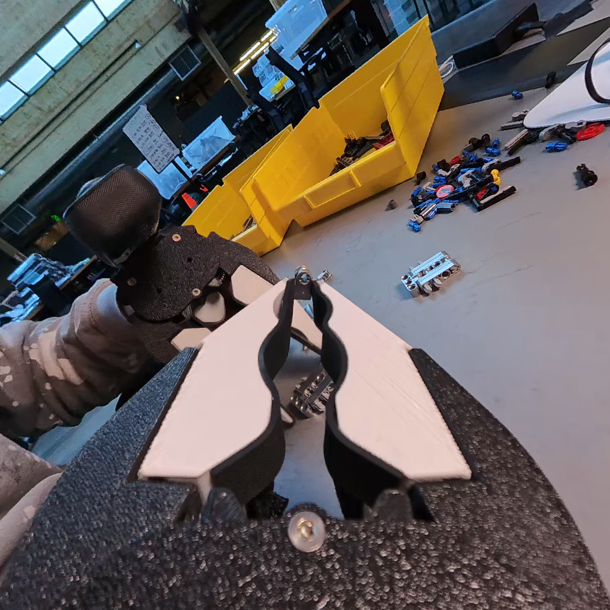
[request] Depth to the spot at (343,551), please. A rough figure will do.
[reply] 5 centimetres
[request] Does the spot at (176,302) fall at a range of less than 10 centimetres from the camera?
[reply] no
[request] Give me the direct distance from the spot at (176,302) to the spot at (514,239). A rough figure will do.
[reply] 24 centimetres
